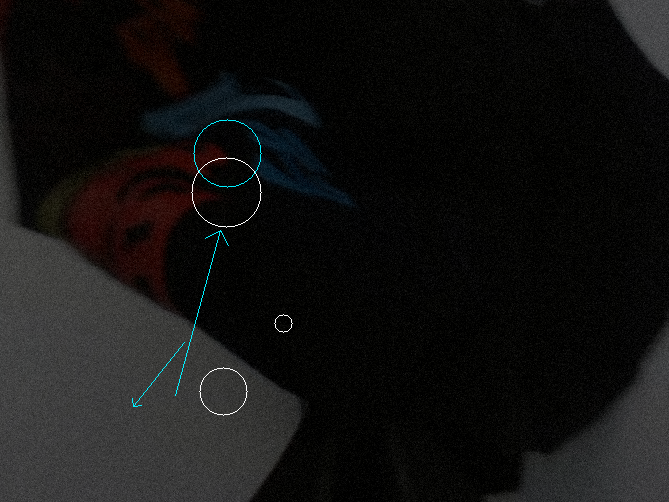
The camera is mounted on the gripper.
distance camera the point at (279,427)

It's 31.4 centimeters away.

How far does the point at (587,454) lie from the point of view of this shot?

Maybe 31.1 centimeters.

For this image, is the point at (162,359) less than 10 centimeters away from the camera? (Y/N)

N

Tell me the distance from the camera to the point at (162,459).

That's 31.7 centimeters.

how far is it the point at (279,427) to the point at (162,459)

Roughly 6.0 centimeters in a straight line.

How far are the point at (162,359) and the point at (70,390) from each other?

That's roughly 4.8 centimeters.

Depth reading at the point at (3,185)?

The camera is 31.0 centimeters from the point at (3,185).

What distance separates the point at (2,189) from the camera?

31.0 centimeters or so.

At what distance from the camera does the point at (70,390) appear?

Roughly 31.6 centimeters.

